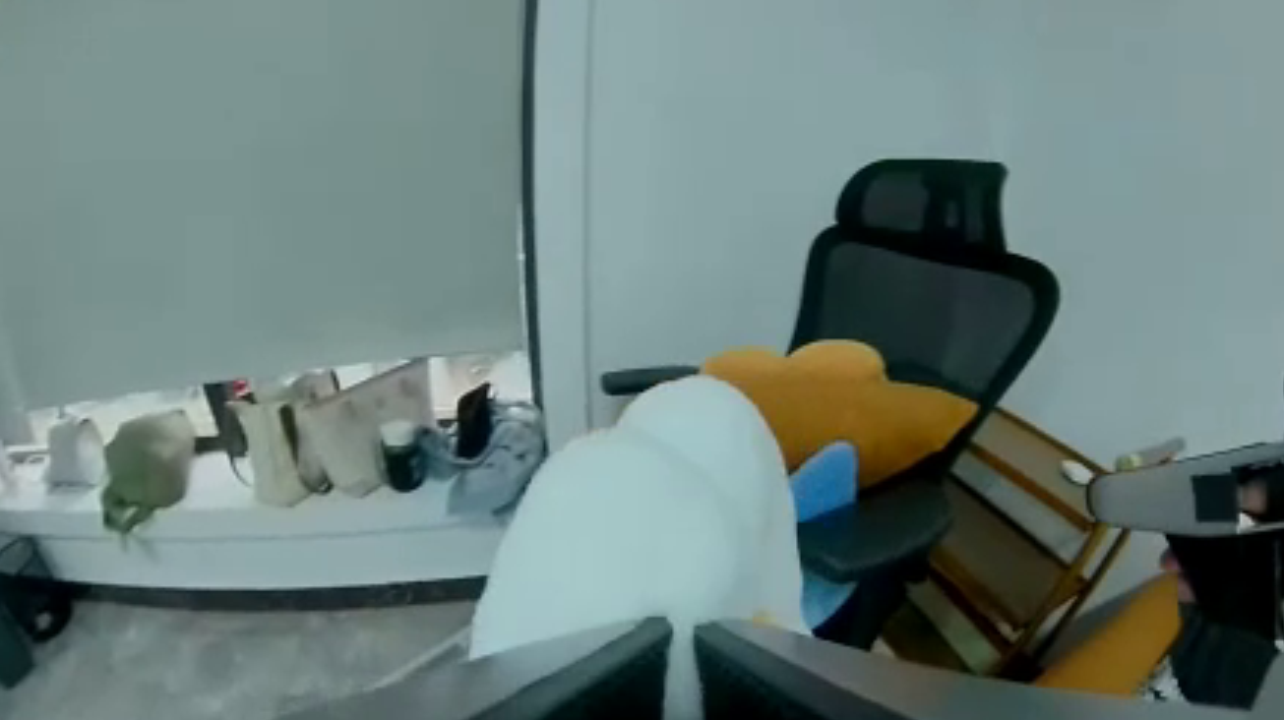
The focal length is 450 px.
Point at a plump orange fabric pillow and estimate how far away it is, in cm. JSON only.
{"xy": [830, 390], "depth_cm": 43.0}
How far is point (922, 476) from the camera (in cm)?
53.9
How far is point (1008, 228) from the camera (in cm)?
85.7
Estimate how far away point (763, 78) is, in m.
0.750
